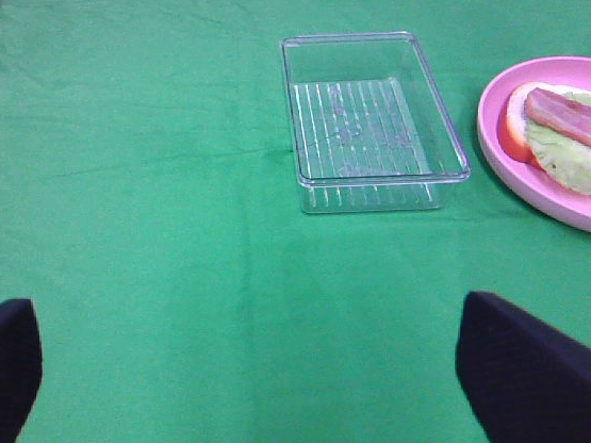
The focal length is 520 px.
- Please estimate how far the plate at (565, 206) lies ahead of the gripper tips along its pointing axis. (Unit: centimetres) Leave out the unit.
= 27.9
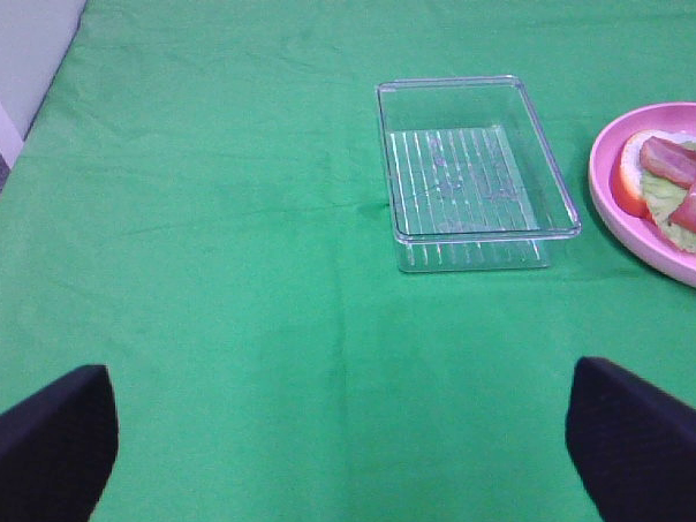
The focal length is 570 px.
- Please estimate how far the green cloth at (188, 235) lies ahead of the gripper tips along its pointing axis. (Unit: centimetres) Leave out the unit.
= 34.6
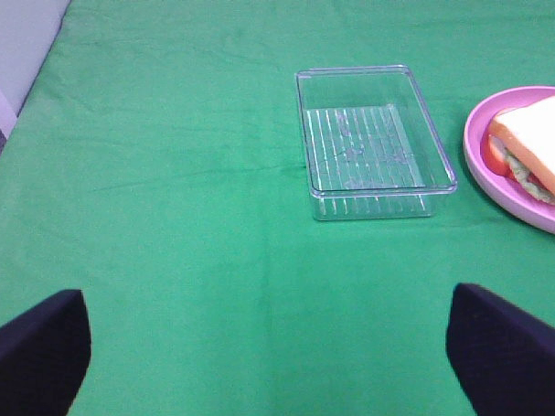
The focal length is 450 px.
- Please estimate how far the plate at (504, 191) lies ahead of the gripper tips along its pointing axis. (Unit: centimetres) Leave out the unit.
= 30.6
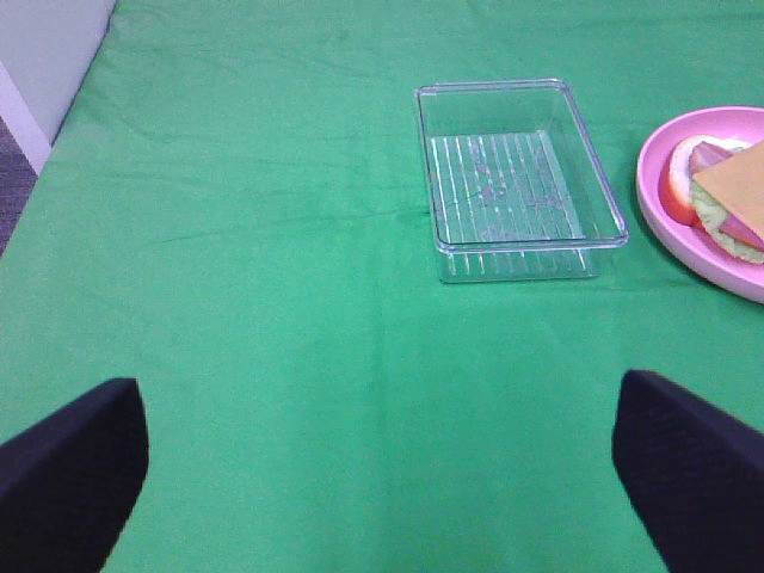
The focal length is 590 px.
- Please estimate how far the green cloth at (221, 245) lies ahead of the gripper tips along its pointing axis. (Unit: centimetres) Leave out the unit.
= 34.6
